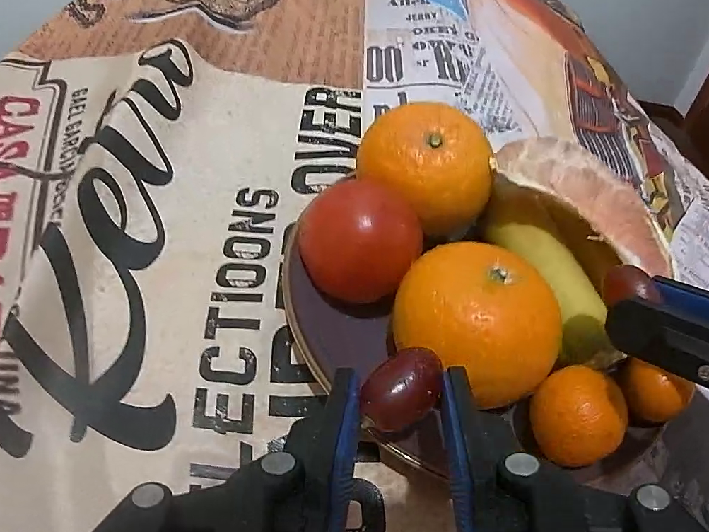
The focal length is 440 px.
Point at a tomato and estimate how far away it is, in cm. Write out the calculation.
Pixel: (359, 240)
Edge pixels: (323, 292), (391, 188)
Apparent size = sqrt((391 - 323)^2 + (292 - 188)^2) = 124 px
Actual size ≈ 4.8 cm
Depth = focal length * actual size / apparent size = 440 * 4.8 / 124 = 17.0 cm
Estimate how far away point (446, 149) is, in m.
0.184
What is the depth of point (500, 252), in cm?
15.8
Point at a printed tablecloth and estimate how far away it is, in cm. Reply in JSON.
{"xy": [120, 238], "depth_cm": 17.9}
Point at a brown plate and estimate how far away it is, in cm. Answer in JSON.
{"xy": [339, 332], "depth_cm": 16.1}
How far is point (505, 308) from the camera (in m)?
0.140
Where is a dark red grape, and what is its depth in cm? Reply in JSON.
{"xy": [401, 388], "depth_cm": 11.5}
